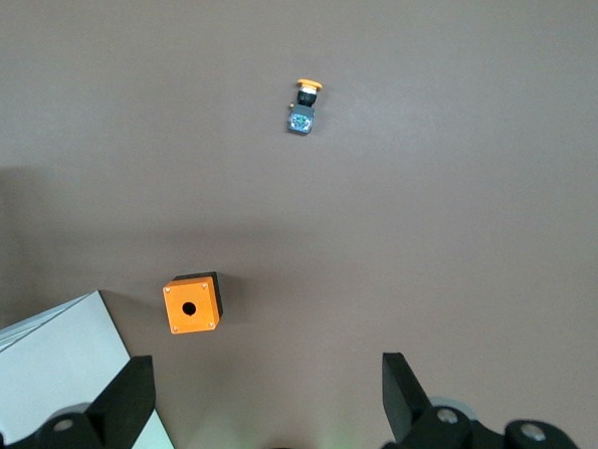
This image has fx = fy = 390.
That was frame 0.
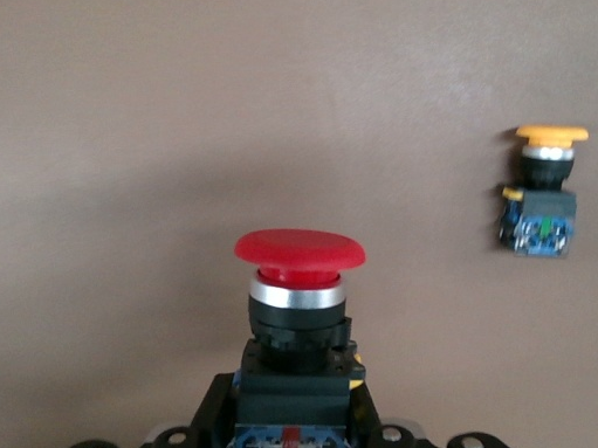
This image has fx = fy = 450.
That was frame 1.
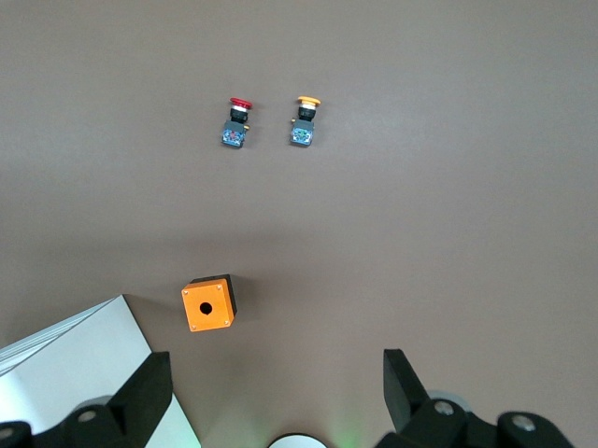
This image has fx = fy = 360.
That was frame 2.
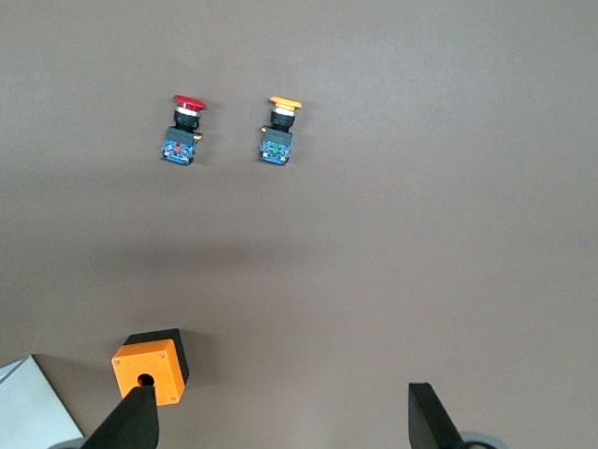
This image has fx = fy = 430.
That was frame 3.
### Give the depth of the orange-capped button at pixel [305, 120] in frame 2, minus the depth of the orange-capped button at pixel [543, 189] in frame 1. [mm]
341 millimeters

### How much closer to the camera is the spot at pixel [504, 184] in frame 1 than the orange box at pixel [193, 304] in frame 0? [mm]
332 millimeters

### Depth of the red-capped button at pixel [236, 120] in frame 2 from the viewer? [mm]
Approx. 612 millimeters

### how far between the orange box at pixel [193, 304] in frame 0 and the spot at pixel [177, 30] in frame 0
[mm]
Approx. 431 millimeters

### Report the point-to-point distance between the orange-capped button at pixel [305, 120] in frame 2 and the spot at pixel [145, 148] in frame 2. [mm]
Approx. 289 millimeters

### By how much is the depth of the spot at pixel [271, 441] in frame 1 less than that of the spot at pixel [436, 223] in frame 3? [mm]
439 millimeters

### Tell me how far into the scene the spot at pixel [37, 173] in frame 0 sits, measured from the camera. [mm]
Approx. 637 millimeters

